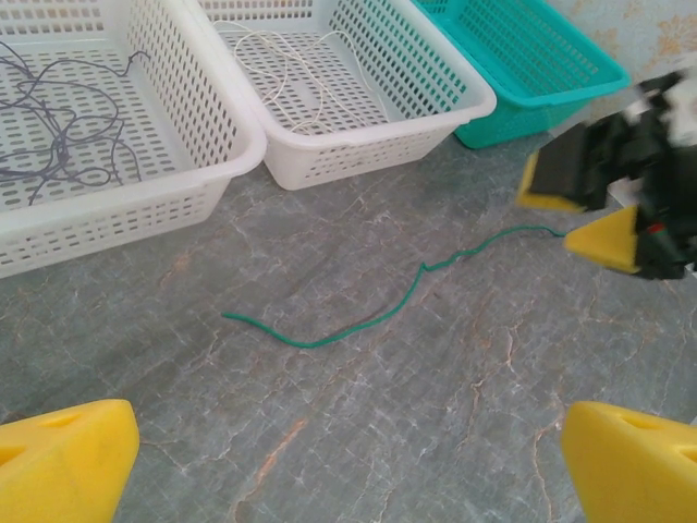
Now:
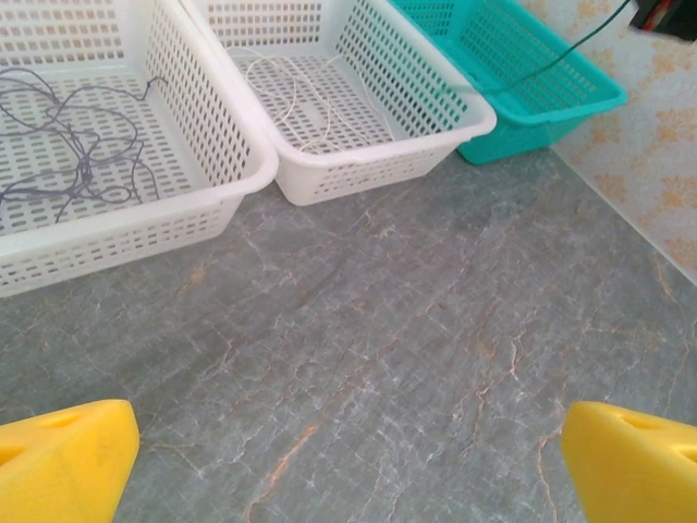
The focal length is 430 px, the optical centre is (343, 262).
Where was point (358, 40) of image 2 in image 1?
[353, 16]
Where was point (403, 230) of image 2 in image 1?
[398, 216]
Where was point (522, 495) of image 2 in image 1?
[516, 489]
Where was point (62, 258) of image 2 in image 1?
[35, 244]
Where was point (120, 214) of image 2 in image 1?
[98, 197]
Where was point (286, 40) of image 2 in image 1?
[277, 15]
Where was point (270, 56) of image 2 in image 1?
[260, 31]
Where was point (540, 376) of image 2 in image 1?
[537, 367]
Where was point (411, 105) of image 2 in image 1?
[407, 85]
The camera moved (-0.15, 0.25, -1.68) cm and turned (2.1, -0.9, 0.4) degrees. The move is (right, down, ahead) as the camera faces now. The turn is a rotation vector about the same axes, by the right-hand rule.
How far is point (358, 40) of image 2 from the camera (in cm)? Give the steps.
Same point in image 1: (353, 16)
Lens distortion: small
Corrected for the turn = (353, 16) rotated by (-2.1, 0.9, -0.4) degrees = (358, 36)
Shift in y = 36 - 40 = -4 px, too small to triangulate
Depth ~ 59.4 cm
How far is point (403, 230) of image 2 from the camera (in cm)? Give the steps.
Same point in image 1: (398, 216)
Lens distortion: small
Corrected for the turn = (398, 216) rotated by (-2.1, 0.9, -0.4) degrees = (404, 231)
Shift in x = 404 - 403 = 1 px, too small to triangulate
Depth ~ 47.9 cm
